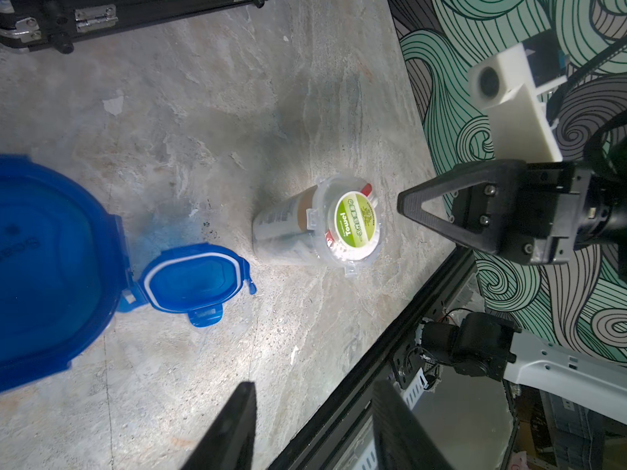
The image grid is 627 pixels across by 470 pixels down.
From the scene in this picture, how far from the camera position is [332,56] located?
0.43 m

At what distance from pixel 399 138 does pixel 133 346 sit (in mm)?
524

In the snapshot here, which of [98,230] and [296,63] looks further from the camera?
[296,63]

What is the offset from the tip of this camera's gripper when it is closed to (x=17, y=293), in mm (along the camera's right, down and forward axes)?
(-116, -31, 8)

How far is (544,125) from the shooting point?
191 millimetres

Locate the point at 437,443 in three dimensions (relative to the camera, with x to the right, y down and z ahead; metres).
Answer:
(0.243, 0.386, 0.511)

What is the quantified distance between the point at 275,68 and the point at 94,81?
0.21 metres

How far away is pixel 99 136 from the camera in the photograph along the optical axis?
0.24 meters

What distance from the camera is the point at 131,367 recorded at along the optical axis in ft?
0.77

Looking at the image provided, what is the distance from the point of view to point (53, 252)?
110 mm

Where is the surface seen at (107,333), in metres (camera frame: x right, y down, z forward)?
(-0.179, 0.080, 0.227)

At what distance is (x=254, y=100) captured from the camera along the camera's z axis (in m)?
0.34

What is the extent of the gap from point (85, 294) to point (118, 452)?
200mm

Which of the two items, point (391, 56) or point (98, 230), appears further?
point (391, 56)

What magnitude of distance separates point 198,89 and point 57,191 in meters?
0.23

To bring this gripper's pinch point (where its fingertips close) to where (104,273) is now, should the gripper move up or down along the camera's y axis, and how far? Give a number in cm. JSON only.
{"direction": "up", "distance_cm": 3.6}

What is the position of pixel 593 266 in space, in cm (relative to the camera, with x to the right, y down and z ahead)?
(57.6, 6.2, 54.1)

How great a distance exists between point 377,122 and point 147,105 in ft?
1.22

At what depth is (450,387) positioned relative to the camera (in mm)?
561

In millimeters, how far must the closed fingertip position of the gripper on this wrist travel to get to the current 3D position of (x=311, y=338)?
274

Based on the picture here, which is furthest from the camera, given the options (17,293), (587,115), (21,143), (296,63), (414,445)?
(587,115)

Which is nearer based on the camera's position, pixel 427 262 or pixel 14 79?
pixel 14 79

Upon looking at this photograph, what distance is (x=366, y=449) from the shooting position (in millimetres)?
394

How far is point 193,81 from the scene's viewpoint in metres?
0.29

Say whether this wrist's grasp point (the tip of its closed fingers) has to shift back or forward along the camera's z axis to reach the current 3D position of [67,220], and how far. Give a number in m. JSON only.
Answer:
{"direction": "forward", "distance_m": 0.020}

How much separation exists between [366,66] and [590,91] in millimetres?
388

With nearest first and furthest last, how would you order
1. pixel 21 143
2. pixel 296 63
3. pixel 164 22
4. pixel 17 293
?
pixel 17 293 → pixel 21 143 → pixel 164 22 → pixel 296 63
